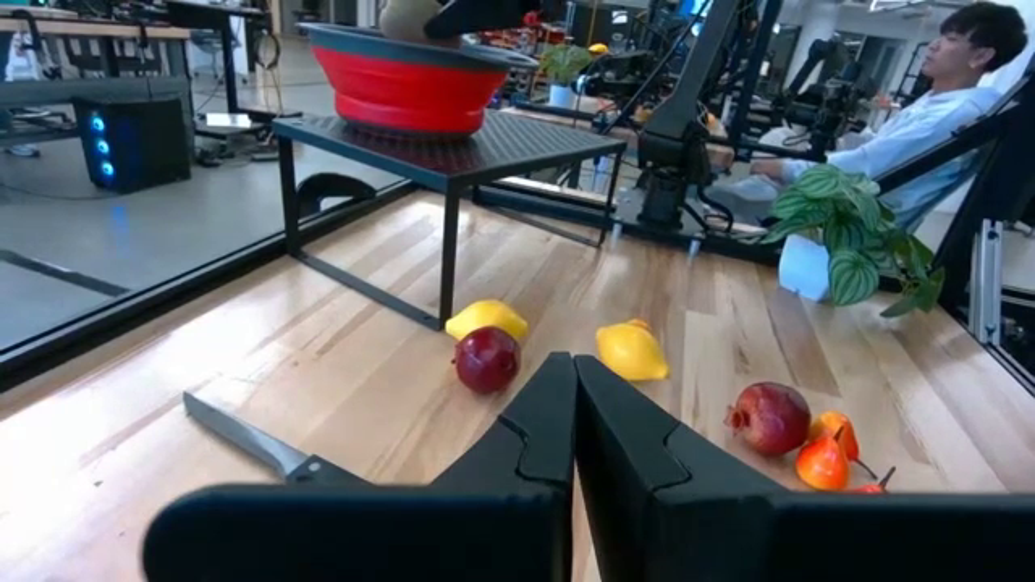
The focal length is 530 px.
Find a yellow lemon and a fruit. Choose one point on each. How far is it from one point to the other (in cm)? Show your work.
Yellow lemon: pixel (487, 312), depth: about 42.3 cm
Fruit: pixel (770, 414), depth: about 35.1 cm
Offset in the image plane: about 20.6 cm
Depth offset = 42.3 - 35.1 = 7.2 cm
Total distance = sqrt(offset in the image plane^2 + depth offset^2) = sqrt(20.6^2 + 7.2^2) = 21.8 cm
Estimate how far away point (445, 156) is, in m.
0.438
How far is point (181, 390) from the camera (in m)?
0.344
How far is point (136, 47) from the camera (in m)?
3.364
